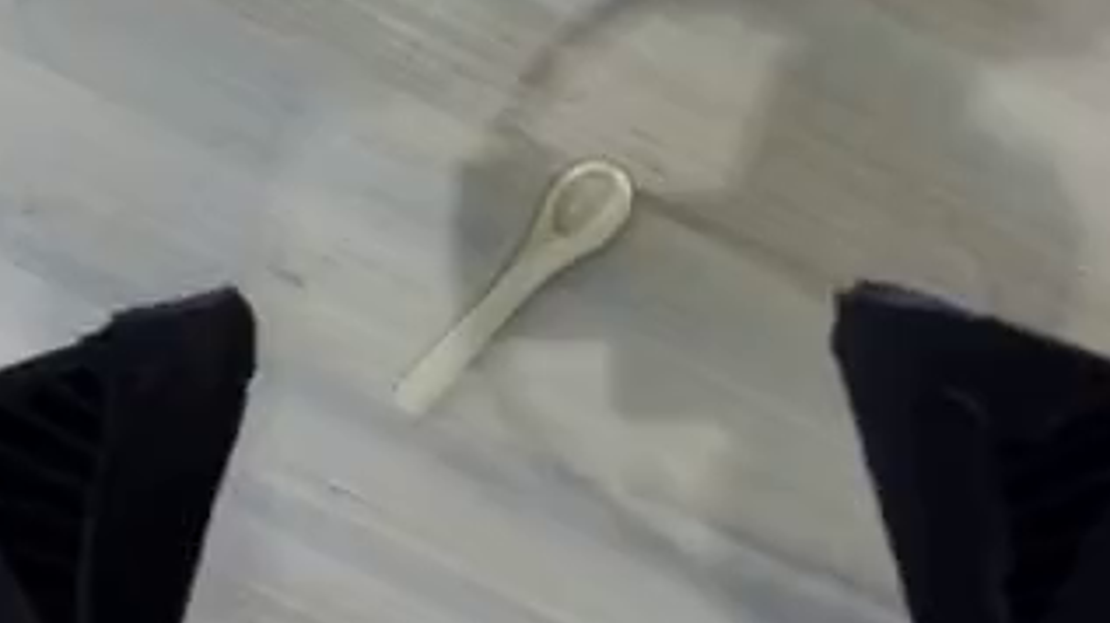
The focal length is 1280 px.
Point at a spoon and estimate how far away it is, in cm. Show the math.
Position in the image: (583, 211)
Edge pixels: (398, 394), (620, 172)
Size in pixels = √((620 - 398)² + (394 - 172)²) = 314 px
Actual size ≈ 10.8 cm
Distance from the camera = focal length × actual size / size in pixels = 1280 × 10.8 / 314 = 44.0 cm
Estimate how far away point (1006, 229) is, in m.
0.411
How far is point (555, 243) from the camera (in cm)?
42.4
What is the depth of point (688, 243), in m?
0.421
